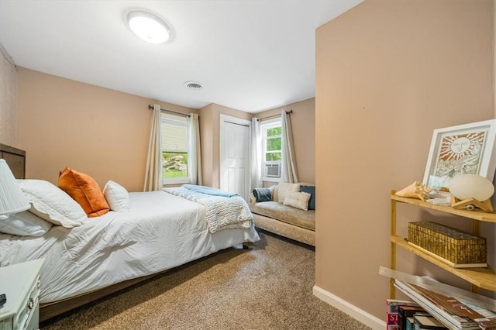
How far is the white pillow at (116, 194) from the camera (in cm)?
182.8
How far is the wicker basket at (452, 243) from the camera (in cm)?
84.7
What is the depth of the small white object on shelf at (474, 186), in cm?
77.3
